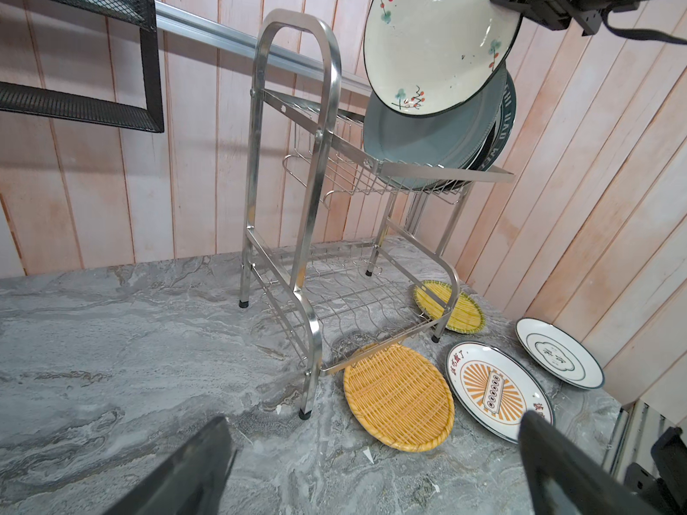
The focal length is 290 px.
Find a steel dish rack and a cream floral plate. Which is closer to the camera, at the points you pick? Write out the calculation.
Steel dish rack: at (335, 299), depth ≈ 61.5 cm
Cream floral plate: at (438, 42), depth ≈ 36.4 cm
Comparison: 36.4 < 61.5
Closer: cream floral plate
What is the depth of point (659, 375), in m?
0.629
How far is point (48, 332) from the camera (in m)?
0.387
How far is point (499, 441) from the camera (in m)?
0.453
